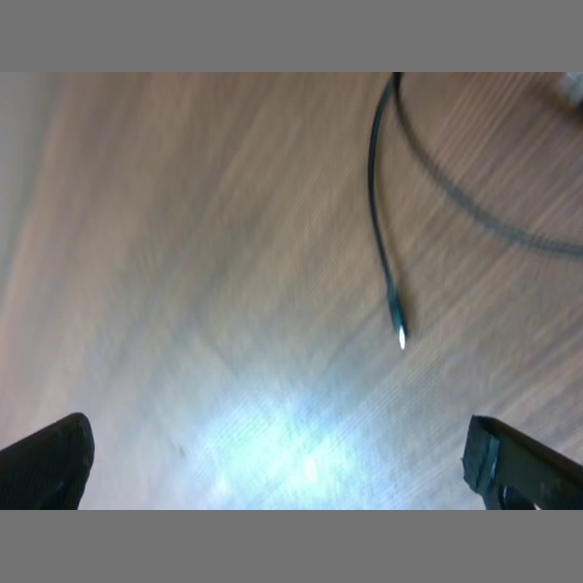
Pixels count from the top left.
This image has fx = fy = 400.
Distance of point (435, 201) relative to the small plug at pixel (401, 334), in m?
0.072m.
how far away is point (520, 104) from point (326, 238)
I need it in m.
0.115m.
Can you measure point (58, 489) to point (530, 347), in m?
0.191m.
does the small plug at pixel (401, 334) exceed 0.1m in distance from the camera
Yep.
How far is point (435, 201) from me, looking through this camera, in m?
0.203m.
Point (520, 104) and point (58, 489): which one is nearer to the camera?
Point (58, 489).
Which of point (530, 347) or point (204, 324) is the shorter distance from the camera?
Point (530, 347).
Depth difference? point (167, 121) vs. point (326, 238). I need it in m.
0.071m.
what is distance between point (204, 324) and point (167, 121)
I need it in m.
0.163m.
